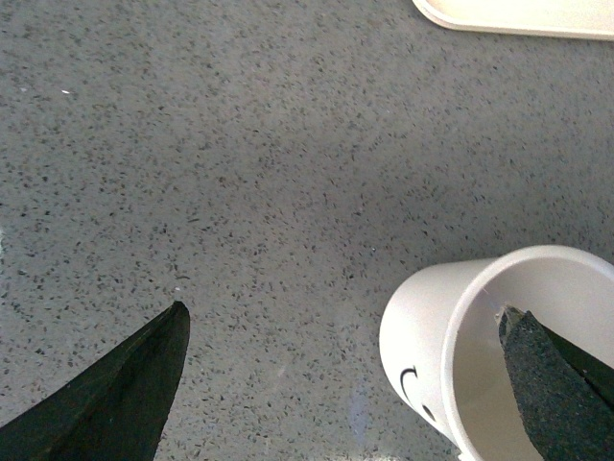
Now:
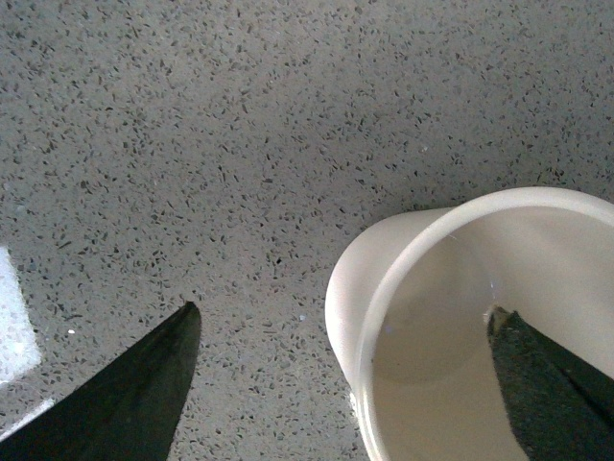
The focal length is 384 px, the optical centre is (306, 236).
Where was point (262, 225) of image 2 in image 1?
[346, 245]
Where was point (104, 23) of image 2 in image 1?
[270, 74]
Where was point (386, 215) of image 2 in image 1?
[438, 263]
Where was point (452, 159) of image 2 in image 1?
[495, 234]
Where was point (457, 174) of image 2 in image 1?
[496, 246]
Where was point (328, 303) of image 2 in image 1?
[389, 315]
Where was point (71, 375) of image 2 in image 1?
hidden
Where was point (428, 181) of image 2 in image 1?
[474, 246]
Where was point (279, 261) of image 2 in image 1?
[352, 276]
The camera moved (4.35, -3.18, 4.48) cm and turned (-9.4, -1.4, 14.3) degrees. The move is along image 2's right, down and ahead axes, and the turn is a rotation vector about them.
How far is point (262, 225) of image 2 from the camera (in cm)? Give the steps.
Same point in image 1: (346, 245)
Lens distortion: small
Without the rotation = (346, 245) rotated by (9.4, 1.4, -14.3) degrees = (349, 171)
Shift in x = 349 − 262 = 87 px
Pixels from centre = 349 − 306 = 43 px
Depth = (focal length × move right − pixels from centre × move ahead) / shift = (384 × 4.35 − 43 × 4.48) / 87 = (1670.4 − 192.64) / 87 = 1477.76 / 87 = 17.0 cm
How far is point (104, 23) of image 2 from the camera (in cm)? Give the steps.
Same point in image 1: (270, 74)
Lens distortion: small
Without the rotation = (270, 74) rotated by (9.4, 1.4, -14.3) degrees = (226, 9)
Shift in x = 226 − 104 = 122 px
Pixels from centre = 226 − 306 = -80 px
Depth = (focal length × move right − pixels from centre × move ahead) / shift = (384 × 4.35 − (-80) × 4.48) / 122 = (1670.4 − (-358.4)) / 122 = 2028.8 / 122 = 16.6 cm
